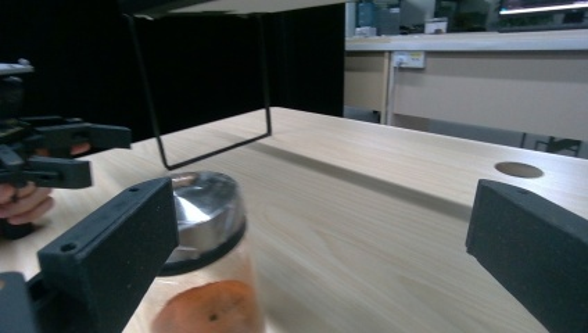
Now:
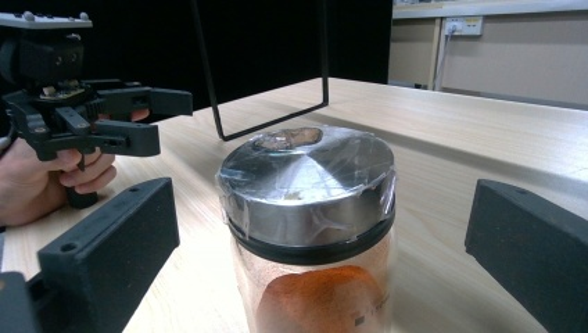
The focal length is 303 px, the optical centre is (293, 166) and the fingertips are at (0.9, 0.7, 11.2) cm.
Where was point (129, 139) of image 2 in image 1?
[62, 173]
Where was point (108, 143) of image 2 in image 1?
[41, 178]
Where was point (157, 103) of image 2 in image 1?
[96, 138]
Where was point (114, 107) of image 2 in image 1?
[53, 142]
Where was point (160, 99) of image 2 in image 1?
[99, 134]
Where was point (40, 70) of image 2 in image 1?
out of view
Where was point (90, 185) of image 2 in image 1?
[26, 216]
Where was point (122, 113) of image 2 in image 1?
[62, 147]
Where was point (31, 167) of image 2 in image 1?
out of view
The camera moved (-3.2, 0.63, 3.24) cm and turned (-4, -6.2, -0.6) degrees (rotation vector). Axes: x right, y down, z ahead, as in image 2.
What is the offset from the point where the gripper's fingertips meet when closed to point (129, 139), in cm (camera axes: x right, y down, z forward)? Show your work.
In image 1: (62, 173)
Lens distortion: small, but the shift is too small to rely on once the turn is undone
Depth by eye ≈ 18.1 cm
Right of the camera = (x − centre x) × depth ÷ focal length = (129 − 293) × 18.1 ÷ 303 = -9.8 cm
Down from the camera = (y − centre y) × depth ÷ focal length = (139 − 166) × 18.1 ÷ 303 = -1.6 cm
From the fingertips = (right, down, depth) − fingertips = (-9.8, -1.6, 18.1) − (0.9, 0.7, 11.2) = (-10.7, -2.3, 6.9) cm
Between the fingers? no
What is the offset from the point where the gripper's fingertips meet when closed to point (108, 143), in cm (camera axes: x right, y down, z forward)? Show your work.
In image 1: (41, 178)
Lens distortion: small, but the shift is too small to rely on once the turn is undone
Depth by eye ≈ 18.1 cm
Right of the camera = (x − centre x) × depth ÷ focal length = (108 − 293) × 18.1 ÷ 303 = -11.1 cm
Down from the camera = (y − centre y) × depth ÷ focal length = (143 − 166) × 18.1 ÷ 303 = -1.4 cm
From the fingertips = (right, down, depth) − fingertips = (-11.1, -1.4, 18.1) − (0.9, 0.7, 11.2) = (-12.0, -2.1, 6.9) cm
Between the fingers? no
